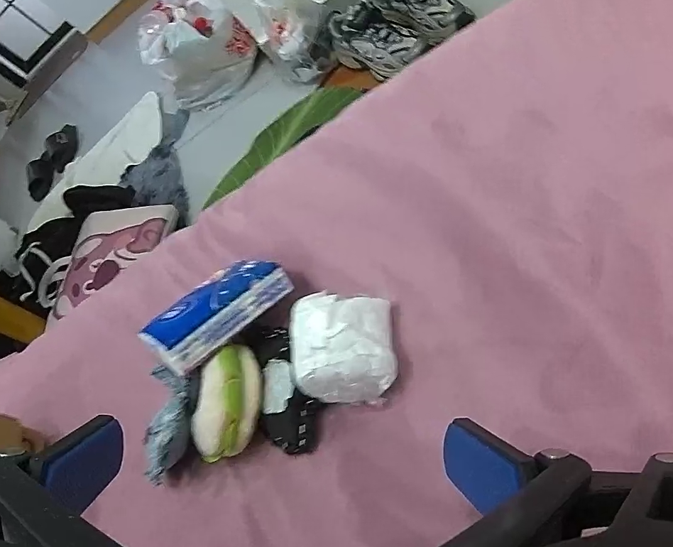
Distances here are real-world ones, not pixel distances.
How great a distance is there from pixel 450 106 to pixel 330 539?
0.21 metres

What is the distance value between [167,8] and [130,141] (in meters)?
0.41

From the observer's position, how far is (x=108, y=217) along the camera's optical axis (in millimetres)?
1109

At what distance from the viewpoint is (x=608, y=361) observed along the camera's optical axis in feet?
0.55

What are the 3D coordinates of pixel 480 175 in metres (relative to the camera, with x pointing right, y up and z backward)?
(0.066, 0.044, -0.232)

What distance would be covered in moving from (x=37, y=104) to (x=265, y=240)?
253.0cm

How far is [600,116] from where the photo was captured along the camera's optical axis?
208 millimetres

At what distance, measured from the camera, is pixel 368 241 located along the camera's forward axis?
0.830ft

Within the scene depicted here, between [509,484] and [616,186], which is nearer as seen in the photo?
[509,484]

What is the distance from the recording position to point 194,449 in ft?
0.85

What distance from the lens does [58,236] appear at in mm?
1170

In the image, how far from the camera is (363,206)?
0.865 feet

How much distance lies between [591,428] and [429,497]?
65 millimetres

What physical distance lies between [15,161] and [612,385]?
2.48m

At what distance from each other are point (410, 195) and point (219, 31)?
1025mm

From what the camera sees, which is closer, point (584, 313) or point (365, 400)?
point (584, 313)

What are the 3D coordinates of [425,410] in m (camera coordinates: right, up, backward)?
(0.036, -0.053, -0.202)

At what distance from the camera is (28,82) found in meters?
2.50

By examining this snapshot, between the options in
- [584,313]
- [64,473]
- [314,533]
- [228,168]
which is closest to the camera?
[64,473]

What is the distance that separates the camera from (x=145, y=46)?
1144 mm

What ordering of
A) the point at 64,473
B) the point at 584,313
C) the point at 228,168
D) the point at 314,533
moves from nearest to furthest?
the point at 64,473 < the point at 584,313 < the point at 314,533 < the point at 228,168

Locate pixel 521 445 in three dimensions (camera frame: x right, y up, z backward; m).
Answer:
(0.067, -0.060, -0.174)

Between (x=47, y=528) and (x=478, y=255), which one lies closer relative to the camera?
(x=47, y=528)
